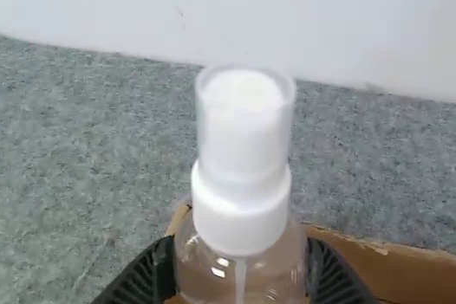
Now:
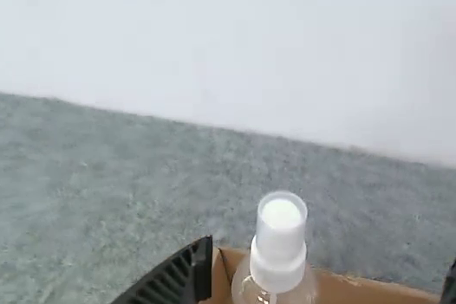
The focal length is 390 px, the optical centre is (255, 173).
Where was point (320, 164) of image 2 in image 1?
[327, 106]
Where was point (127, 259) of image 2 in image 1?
[74, 224]
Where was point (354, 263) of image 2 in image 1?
[373, 227]
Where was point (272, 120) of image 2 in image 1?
[266, 54]
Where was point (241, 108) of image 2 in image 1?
[226, 39]
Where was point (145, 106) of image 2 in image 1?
[107, 40]
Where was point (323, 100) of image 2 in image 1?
[331, 22]
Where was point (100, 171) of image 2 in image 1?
[46, 118]
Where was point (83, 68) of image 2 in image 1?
out of view
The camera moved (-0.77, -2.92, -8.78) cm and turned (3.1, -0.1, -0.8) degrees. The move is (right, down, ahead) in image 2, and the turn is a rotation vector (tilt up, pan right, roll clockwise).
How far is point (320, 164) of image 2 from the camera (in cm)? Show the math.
In image 1: (327, 106)
Lens distortion: small
With the camera's turn undone = (327, 106) rotated by (-3.1, 0.1, 0.8) degrees = (328, 129)
Disparity in y = 129 - 164 = -35 px
Pixels from centre = 129 - 173 = -44 px
Depth = (focal length · move down - pixels from centre · move ahead) / disparity = (390 · (-2.92) - (-44) · (-8.78)) / (-35) = (-1138.8 - 386.32) / (-35) = -1525.12 / (-35) = 43.6 cm
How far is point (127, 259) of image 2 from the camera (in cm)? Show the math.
In image 1: (74, 224)
Lens distortion: small
With the camera's turn undone = (74, 224) rotated by (-3.1, 0.1, 0.8) degrees = (72, 243)
Disparity in x = 72 - 127 = -55 px
Pixels from centre = 72 - 255 = -183 px
Depth = (focal length · move right - pixels from centre · move ahead) / disparity = (390 · (-0.77) - (-183) · (-8.78)) / (-55) = (-300.3 - 1606.74) / (-55) = -1907.04 / (-55) = 34.7 cm
